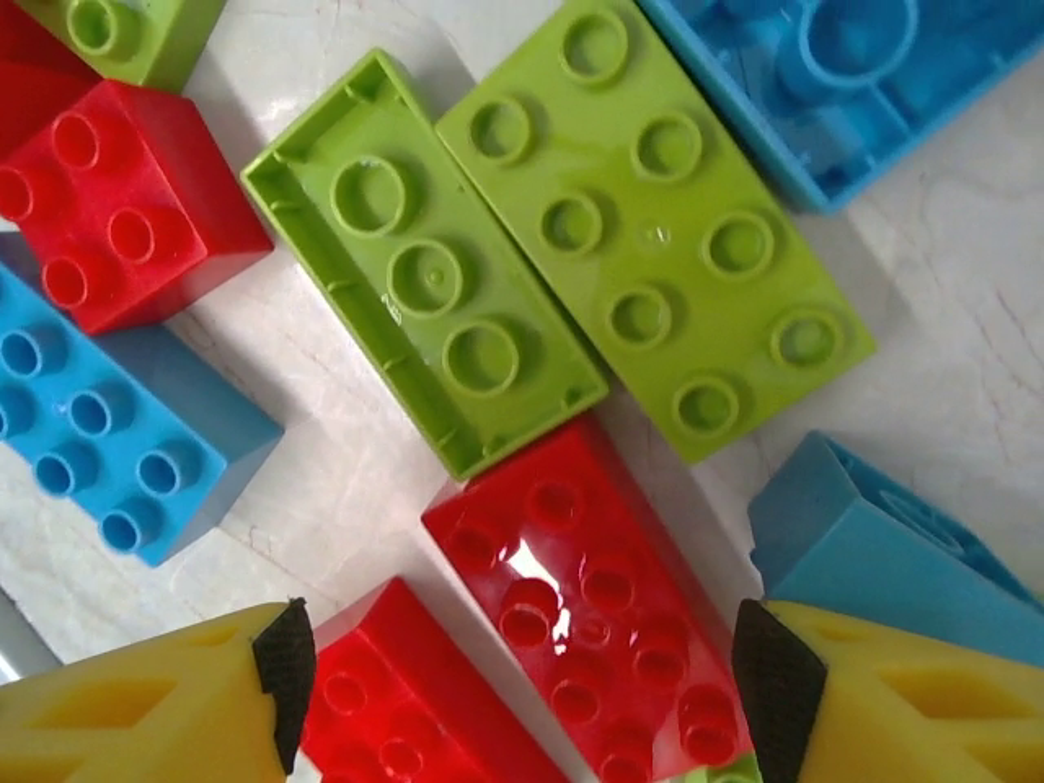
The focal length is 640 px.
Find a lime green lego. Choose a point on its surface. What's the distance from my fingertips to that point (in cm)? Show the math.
Where the fingertips would meet: at (524, 635), depth ≈ 9.3 cm
Lime green lego: at (589, 139), depth ≈ 8.7 cm
Forward = object depth − fingertip depth = 8.7 − 9.3 = -0.6 cm
Right of the fingertips ≈ 0.9 cm
Down from the fingertips ≈ -7.0 cm
Distance = √(forward² + right² + down²) = √((-0.6)² + 0.9² + (-7.0)²) = 7.1 cm
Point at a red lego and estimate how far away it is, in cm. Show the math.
Location: (557, 542)
Edges: (525, 669), (687, 566)
Size in the image = √((687 − 525)² + (669 − 566)²) = 192 px
Physical size ≈ 3.4 cm
Depth = focal length × physical size / size in the image = 640 × 3.4 / 192 = 11.3 cm
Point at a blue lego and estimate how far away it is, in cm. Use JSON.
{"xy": [832, 88], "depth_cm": 7.8}
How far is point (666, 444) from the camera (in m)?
0.116
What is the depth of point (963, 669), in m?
0.068
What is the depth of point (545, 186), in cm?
9.0
